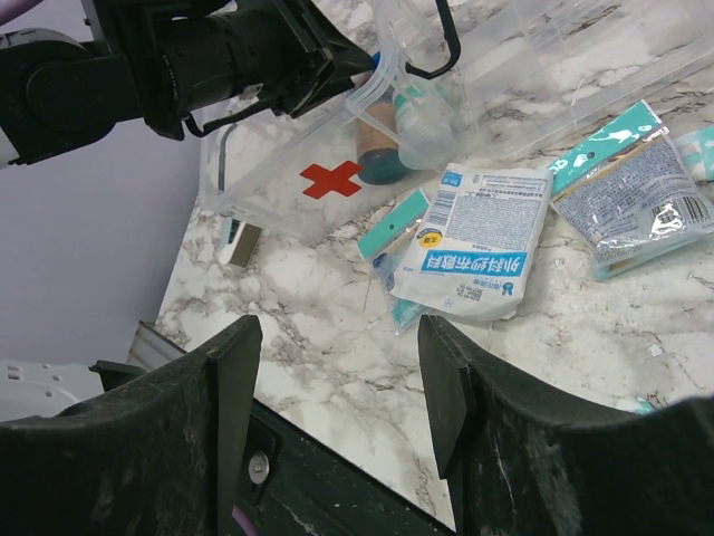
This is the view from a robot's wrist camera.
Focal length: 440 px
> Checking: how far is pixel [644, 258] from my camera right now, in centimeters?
roughly 24.5cm
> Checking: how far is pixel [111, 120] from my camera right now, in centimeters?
roughly 25.4cm
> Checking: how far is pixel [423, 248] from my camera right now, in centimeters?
roughly 32.6cm
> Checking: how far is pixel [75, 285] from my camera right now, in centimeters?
roughly 60.8cm
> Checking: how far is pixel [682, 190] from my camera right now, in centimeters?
roughly 23.3cm
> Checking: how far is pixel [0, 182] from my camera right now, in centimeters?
roughly 53.1cm
